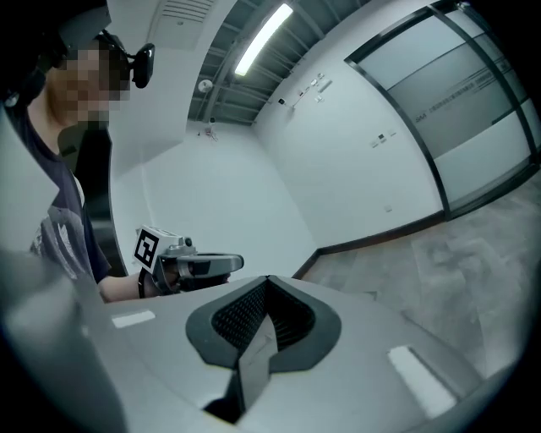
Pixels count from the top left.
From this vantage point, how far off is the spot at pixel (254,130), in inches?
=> 105.9 inches
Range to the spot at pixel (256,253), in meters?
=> 1.690 meters
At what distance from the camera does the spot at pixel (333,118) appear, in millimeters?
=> 1528 millimeters
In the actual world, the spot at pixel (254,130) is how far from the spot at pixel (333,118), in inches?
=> 72.2 inches
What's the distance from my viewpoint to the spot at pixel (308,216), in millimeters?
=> 2399 millimeters
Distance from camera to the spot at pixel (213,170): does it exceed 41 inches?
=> yes
